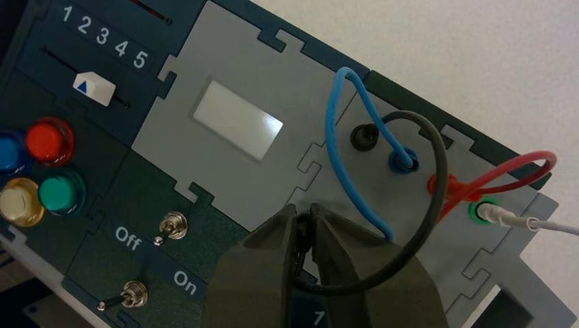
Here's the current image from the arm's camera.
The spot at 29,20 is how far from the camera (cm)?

about 18 cm

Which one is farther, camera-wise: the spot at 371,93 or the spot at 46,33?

the spot at 46,33

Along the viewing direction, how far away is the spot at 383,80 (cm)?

about 15 cm

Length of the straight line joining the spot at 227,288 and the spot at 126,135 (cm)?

about 14 cm

